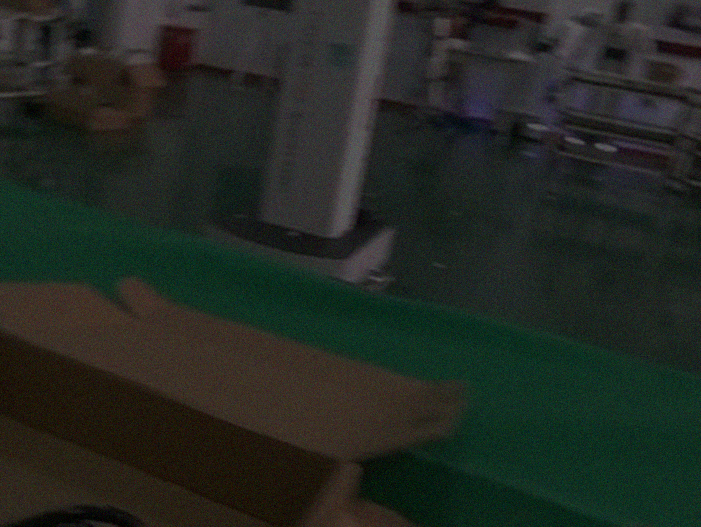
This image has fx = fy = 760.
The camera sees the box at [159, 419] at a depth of 0.42 m.
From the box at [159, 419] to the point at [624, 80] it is 6.17 m.
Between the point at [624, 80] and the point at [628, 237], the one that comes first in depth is the point at [628, 237].
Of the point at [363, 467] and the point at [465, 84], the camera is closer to the point at [363, 467].
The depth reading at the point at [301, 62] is 2.46 m.
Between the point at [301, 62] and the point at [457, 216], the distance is 1.95 m.
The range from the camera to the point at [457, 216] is 4.22 m.
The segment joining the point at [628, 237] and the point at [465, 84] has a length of 2.47 m.
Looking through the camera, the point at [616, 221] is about 4.71 m away.
